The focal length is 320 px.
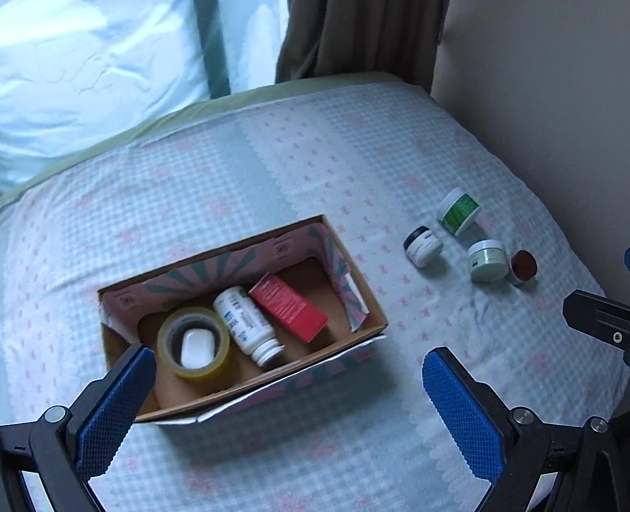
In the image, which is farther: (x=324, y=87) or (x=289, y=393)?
(x=324, y=87)

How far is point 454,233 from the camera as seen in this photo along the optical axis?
51.6 cm

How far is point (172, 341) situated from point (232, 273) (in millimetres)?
127

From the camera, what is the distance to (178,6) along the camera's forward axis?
0.62m

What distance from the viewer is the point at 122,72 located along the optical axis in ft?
2.30

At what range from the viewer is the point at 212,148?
1.969 feet

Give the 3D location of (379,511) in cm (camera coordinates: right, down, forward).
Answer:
(9.1, 32.8, 30.4)

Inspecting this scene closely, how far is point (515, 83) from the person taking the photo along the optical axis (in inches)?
24.86

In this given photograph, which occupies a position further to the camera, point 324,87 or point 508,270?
point 324,87

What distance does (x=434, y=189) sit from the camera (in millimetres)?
577

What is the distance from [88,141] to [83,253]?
2.022ft

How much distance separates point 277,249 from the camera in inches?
16.60

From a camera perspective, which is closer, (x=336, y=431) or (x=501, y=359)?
(x=336, y=431)

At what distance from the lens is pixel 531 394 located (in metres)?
0.38

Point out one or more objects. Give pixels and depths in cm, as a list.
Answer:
- red carton (289, 307): 40.5 cm
- pale green jar (488, 261): 44.6 cm
- white bottle (247, 325): 38.3 cm
- dark-lidded white jar (422, 245): 46.3 cm
- open cardboard box (155, 331): 40.3 cm
- small red-topped jar (524, 267): 46.3 cm

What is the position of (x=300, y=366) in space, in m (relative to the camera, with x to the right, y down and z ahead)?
(-0.014, 0.115, 0.315)

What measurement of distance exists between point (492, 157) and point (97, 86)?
112.0 centimetres

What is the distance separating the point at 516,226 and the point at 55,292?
877 mm
